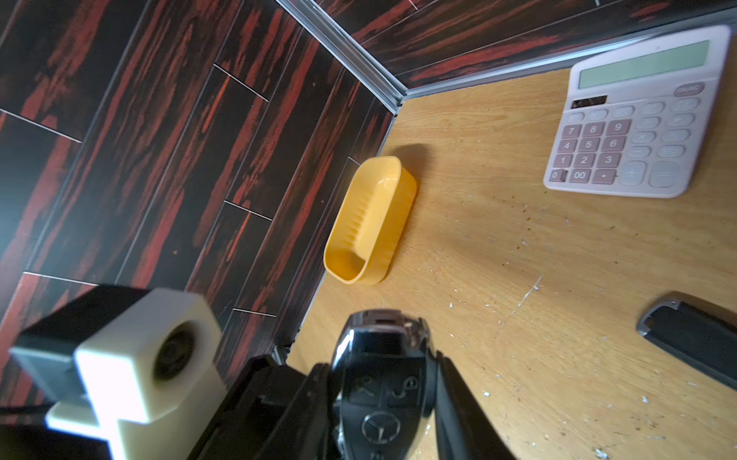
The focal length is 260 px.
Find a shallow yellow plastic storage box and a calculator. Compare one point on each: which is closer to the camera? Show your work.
Shallow yellow plastic storage box: pixel (380, 197), depth ≈ 58.1 cm
Calculator: pixel (641, 90), depth ≈ 26.9 cm
Compare the depths: 26.9 < 58.1
Answer: calculator
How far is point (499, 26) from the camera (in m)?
0.402
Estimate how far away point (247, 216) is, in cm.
60.4
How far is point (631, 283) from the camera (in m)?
0.243
